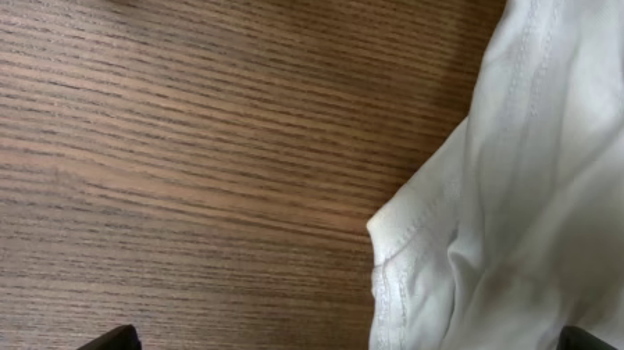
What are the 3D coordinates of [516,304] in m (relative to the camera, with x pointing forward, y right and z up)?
(0.118, 0.056, -0.036)

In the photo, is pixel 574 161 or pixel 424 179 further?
pixel 424 179

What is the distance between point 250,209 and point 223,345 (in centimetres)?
4.6

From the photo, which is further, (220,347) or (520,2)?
(220,347)

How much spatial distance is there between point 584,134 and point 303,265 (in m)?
0.094

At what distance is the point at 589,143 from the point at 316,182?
82 millimetres

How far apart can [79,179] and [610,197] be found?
15.3 cm

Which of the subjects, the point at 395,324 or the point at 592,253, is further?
the point at 395,324

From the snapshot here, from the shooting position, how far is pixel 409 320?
0.149 m

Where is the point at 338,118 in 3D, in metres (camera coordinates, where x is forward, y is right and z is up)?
(0.141, 0.009, 0.017)

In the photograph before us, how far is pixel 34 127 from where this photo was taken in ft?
0.445

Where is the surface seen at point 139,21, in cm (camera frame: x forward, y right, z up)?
(13.3, -4.8, 4.3)

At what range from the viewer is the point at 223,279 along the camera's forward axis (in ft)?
0.477

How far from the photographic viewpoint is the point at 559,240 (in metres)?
0.120

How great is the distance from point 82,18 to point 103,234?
6.2cm

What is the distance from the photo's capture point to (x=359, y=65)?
139 mm

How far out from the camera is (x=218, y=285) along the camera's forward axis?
146mm

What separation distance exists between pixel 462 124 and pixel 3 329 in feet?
0.509

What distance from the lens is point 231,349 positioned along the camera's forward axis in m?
0.149

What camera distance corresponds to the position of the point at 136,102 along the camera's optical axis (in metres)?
0.136

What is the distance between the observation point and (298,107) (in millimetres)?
140
